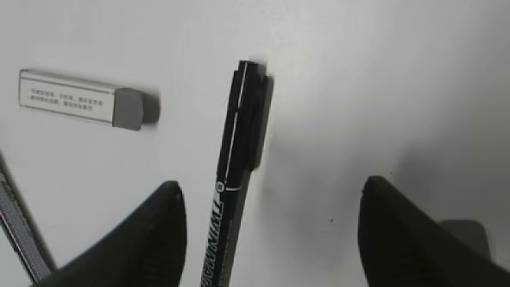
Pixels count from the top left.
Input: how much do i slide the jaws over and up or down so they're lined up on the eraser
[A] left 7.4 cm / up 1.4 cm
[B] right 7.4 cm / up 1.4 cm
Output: A
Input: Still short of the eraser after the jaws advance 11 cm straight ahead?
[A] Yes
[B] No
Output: B
